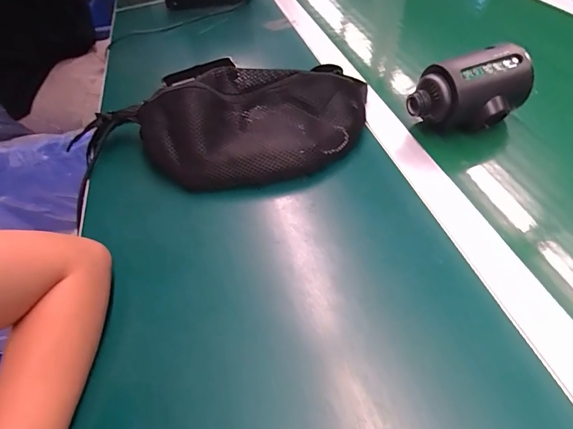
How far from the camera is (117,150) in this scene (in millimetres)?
473

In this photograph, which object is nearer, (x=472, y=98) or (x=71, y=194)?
(x=472, y=98)

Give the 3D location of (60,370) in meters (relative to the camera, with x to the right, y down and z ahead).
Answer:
(-0.162, 0.113, 0.259)

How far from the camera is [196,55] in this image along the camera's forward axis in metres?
0.72

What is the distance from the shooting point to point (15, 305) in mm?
240

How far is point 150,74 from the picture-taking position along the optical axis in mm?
790

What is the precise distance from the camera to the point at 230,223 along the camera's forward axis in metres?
0.37

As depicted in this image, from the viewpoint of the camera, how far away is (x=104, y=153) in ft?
1.57

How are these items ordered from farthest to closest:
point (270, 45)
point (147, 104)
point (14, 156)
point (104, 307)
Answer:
point (14, 156)
point (270, 45)
point (147, 104)
point (104, 307)

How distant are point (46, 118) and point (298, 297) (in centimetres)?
93.7

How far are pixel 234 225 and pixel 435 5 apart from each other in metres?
1.31

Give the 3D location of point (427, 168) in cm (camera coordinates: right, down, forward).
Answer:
(18.0, -5.9, 46.1)

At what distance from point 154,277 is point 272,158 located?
6.66 inches

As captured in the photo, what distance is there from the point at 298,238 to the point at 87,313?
0.19 m

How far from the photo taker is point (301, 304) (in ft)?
0.99

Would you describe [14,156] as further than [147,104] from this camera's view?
Yes

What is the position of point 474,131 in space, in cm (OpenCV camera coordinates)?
(21.7, -9.5, 41.6)

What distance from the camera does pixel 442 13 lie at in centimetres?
130.2

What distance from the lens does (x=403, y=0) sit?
126.5 cm

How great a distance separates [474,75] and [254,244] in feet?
0.95

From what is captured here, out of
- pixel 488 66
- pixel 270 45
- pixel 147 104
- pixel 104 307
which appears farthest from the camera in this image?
pixel 270 45

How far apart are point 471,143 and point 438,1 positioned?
3.607 feet

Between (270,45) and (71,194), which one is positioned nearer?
(270,45)
